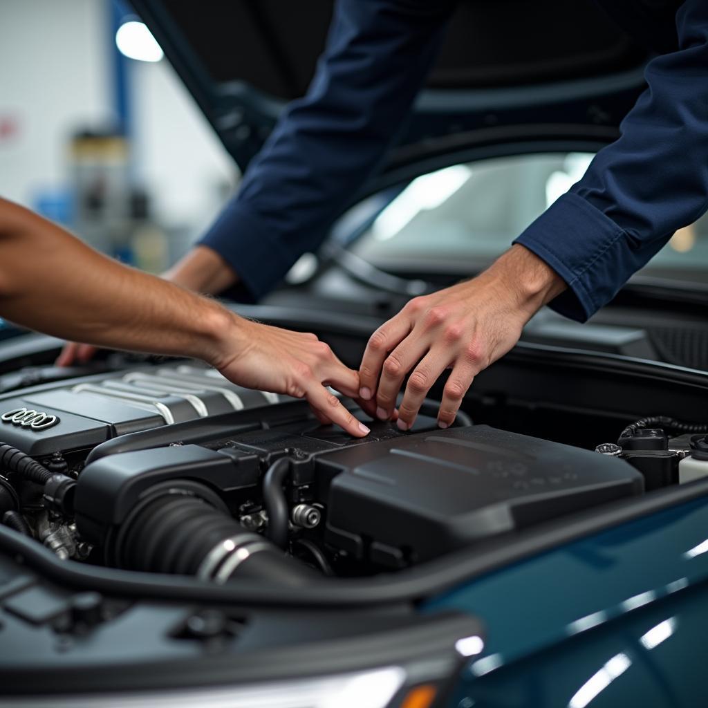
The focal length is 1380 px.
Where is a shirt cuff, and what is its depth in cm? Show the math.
Pixel: (581, 254)
Opposite edges: (557, 200), (602, 304)
Size in the image = √((602 - 557)² + (304 - 200)²) = 113 px
Real size ≈ 13.1 cm
Distance = focal length · real size / size in the image = 1380 · 13.1 / 113 = 160.0 cm
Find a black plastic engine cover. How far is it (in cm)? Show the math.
Pixel: (460, 491)
Opposite edges: (326, 505), (635, 471)
Size in the image = √((635 - 326)² + (505 - 471)²) = 311 px
Real size ≈ 30.3 cm
Distance = focal length · real size / size in the image = 1380 · 30.3 / 311 = 134.5 cm
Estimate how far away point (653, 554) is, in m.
1.287
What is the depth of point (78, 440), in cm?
155.6
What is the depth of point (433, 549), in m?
1.275
